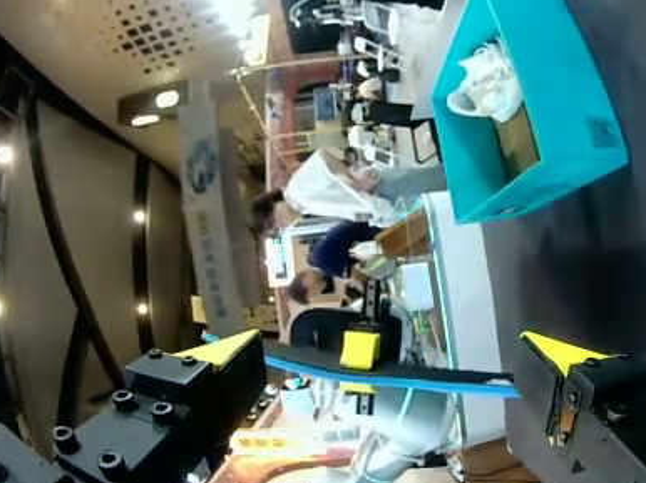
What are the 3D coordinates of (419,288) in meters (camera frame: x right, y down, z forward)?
(0.396, 0.200, 1.425)

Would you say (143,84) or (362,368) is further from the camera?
(143,84)

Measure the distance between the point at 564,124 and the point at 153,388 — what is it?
42.3cm

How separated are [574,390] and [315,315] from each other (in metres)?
0.30

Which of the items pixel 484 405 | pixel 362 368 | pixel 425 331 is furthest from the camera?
pixel 425 331

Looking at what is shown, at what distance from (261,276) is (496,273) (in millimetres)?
6494

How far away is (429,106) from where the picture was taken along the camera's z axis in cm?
156.7

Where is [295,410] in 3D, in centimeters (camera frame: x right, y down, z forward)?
(-21.3, 106.8, 205.6)

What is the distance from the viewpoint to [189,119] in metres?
6.07

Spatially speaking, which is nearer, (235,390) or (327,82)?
(235,390)

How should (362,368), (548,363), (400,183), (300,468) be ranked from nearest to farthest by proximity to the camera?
(548,363)
(362,368)
(400,183)
(300,468)

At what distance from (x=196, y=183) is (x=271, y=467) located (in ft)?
16.61

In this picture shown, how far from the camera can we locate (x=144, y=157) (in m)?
6.40

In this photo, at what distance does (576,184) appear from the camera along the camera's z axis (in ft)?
1.29

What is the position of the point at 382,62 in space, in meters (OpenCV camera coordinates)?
(0.773, -2.544, 4.502)

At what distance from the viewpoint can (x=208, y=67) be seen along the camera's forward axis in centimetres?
576.9

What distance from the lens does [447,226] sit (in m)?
1.37

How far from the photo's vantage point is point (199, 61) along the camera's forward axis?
18.224 ft

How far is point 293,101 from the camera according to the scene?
21.034 ft

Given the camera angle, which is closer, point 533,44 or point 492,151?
point 533,44

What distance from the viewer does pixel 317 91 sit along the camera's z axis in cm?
619.0

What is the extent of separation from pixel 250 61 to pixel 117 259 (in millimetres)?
4144

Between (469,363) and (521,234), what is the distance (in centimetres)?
81.0
